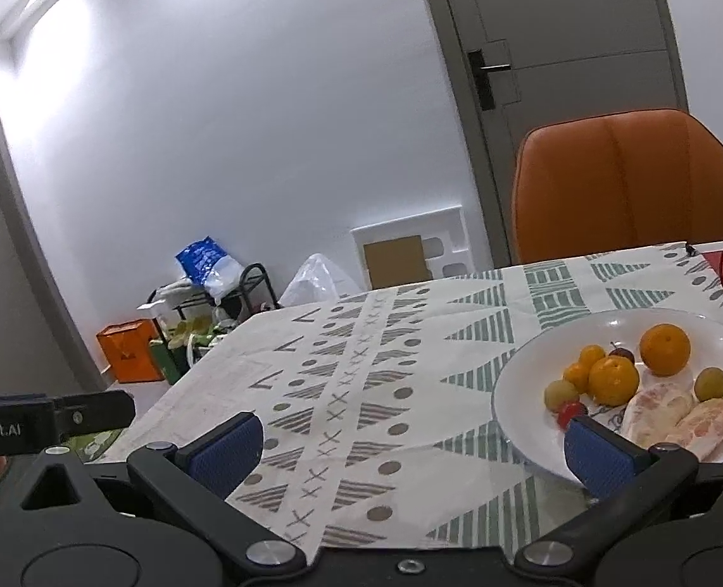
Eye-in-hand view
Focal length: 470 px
Question: Is the point at (616, 73) out past 200 cm from the camera?
a. No
b. Yes
Answer: a

Question: Which of the point at (572, 143) and the point at (534, 105) is the camera farther from?
a. the point at (534, 105)
b. the point at (572, 143)
Answer: a

Question: Is the point at (276, 210) nearer than 100 cm to the camera or not?
a. Yes
b. No
Answer: b

Question: Report the point-to-point distance between the point at (386, 128) and the point at (616, 73).
a. 43 cm
b. 91 cm
c. 191 cm
Answer: b

Question: So how far away from us is the point at (508, 241) in this picture?
a. 179 cm
b. 100 cm
c. 56 cm
d. 321 cm
Answer: a

Question: Depth of the point at (556, 316) from the viewer?
a. 46 cm
b. 91 cm
Answer: a

